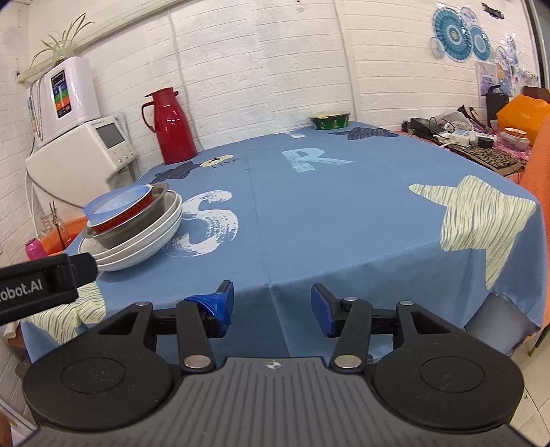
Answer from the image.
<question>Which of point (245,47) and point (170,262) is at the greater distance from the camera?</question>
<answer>Point (245,47).</answer>
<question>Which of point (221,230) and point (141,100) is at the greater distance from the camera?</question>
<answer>Point (141,100).</answer>
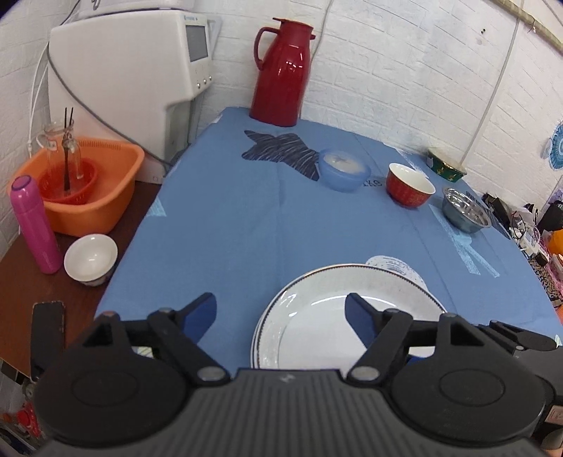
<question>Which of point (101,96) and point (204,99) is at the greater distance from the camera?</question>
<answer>Point (204,99).</answer>
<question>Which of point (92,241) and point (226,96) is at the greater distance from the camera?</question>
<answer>Point (226,96).</answer>
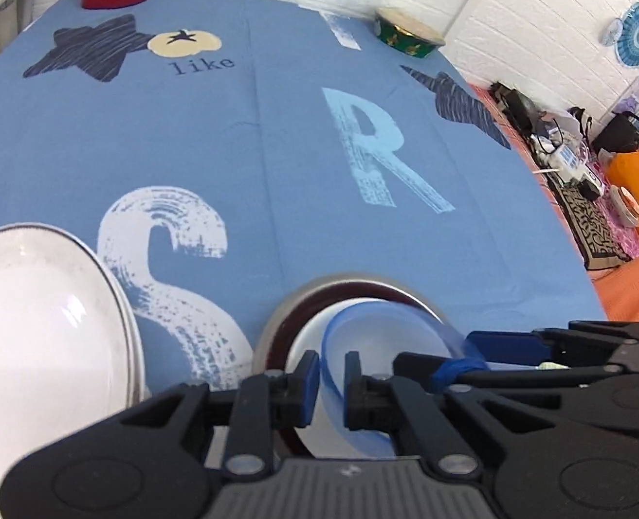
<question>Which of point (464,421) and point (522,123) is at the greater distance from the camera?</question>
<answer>Point (522,123).</answer>
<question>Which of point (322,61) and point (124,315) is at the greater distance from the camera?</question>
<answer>Point (322,61).</answer>
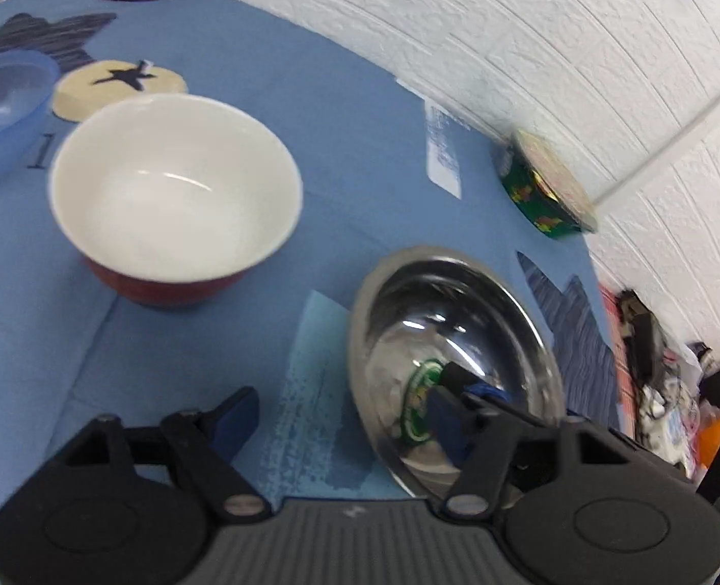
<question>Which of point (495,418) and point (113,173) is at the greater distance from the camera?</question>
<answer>Point (113,173).</answer>
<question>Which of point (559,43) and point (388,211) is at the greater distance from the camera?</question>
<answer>Point (559,43).</answer>
